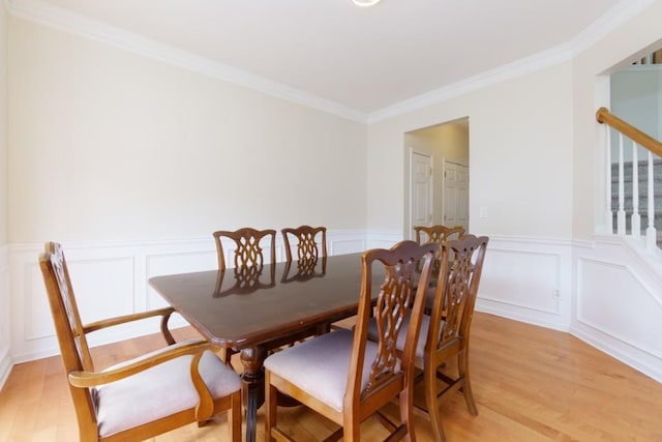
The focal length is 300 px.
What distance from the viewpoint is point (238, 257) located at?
7.55ft

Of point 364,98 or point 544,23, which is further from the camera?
point 364,98

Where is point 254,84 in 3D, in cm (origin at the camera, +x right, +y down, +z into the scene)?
(-85, -153, 337)

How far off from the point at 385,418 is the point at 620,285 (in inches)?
86.4

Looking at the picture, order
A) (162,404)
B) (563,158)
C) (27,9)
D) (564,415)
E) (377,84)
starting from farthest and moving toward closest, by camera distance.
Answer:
(377,84)
(563,158)
(27,9)
(564,415)
(162,404)

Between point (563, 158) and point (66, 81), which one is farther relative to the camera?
point (563, 158)

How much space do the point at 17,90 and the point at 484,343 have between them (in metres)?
4.12

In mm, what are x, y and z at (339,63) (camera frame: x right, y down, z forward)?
(90, -1609, 3078)

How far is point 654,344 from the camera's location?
6.73 feet

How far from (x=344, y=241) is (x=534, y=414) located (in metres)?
2.95

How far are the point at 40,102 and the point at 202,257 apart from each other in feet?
5.63

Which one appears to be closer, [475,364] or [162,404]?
[162,404]

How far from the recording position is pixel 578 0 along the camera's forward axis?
219cm

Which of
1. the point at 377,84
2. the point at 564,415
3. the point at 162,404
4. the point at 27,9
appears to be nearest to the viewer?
the point at 162,404

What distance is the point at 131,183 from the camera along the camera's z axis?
2633mm

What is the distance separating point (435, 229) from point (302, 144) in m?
2.05

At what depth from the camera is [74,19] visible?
2.33 meters

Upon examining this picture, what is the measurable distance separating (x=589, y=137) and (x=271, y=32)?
2.88m

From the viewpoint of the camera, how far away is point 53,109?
2.30 meters

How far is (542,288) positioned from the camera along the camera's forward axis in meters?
2.97

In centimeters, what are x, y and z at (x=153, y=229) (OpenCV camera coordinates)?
(-162, 8, 276)

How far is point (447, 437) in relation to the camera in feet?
4.89

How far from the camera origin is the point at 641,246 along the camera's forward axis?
216cm
